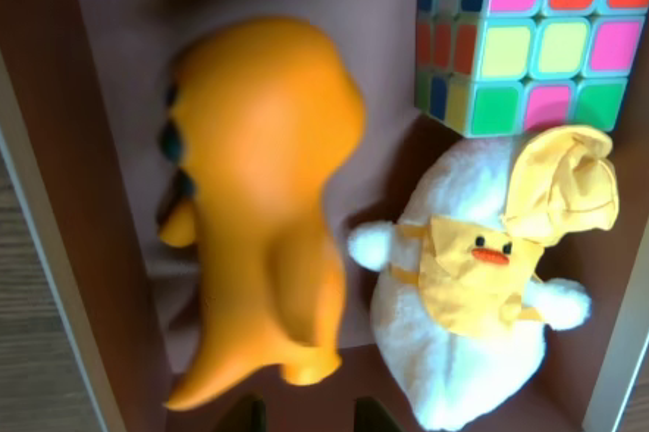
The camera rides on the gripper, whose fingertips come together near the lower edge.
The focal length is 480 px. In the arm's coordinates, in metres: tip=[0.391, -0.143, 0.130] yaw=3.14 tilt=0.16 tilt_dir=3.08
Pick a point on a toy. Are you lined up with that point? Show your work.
Toy: pixel (262, 132)
Spot straight below the gripper: (274, 251)
Offset right in the picture ~ -0.002 m
Offset up in the picture ~ 0.038 m
Picture right, in the arm's axes = (cos(yaw), sin(yaw)) = (cos(3.14), sin(3.14)) = (-1.000, 0.002)
Picture up, in the arm's axes = (-sin(yaw), cos(yaw)) = (-0.002, -1.000)
Move = offset right * picture right + offset up * picture up = -0.002 * (-1.000, 0.002) + 0.038 * (-0.002, -1.000) = (0.002, -0.038) m
New position = tip + move = (0.391, -0.143) + (0.002, -0.038) = (0.393, -0.181) m
Distance to move = sqrt(0.002**2 + (-0.038)**2) = 0.038 m
Lined up (within 0.02 m)? 0.038 >= 0.02, so no
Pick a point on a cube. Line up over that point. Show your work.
Cube: pixel (560, 50)
Spot straight below the gripper: (274, 251)
Offset right in the picture ~ 0.093 m
Offset up in the picture ~ 0.060 m
Picture right, in the arm's axes = (cos(yaw), sin(yaw)) = (cos(3.14), sin(3.14)) = (-1.000, 0.002)
Picture up, in the arm's axes = (-sin(yaw), cos(yaw)) = (-0.002, -1.000)
Move = offset right * picture right + offset up * picture up = 0.093 * (-1.000, 0.002) + 0.060 * (-0.002, -1.000) = (-0.093, -0.060) m
New position = tip + move = (0.391, -0.143) + (-0.093, -0.060) = (0.298, -0.203) m
Distance to move = sqrt((-0.093)**2 + (-0.060)**2) = 0.111 m
Already lined up (within 0.02 m)? 0.111 >= 0.02, so no
